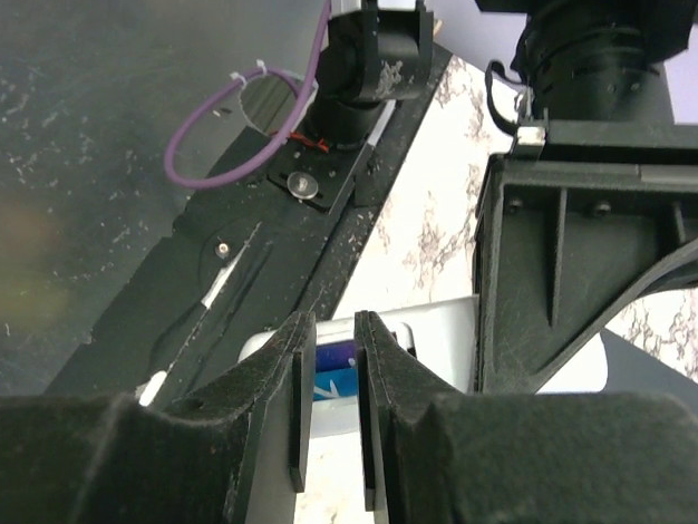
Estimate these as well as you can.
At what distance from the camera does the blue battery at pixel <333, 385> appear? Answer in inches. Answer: 6.4
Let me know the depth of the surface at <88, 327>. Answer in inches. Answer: 12.3
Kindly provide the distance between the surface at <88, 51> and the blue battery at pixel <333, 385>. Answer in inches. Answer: 16.8
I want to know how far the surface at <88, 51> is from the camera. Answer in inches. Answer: 16.4
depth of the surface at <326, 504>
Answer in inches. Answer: 12.2
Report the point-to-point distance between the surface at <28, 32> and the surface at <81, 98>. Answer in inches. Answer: 3.4
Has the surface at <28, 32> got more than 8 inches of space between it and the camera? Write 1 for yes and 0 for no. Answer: 1
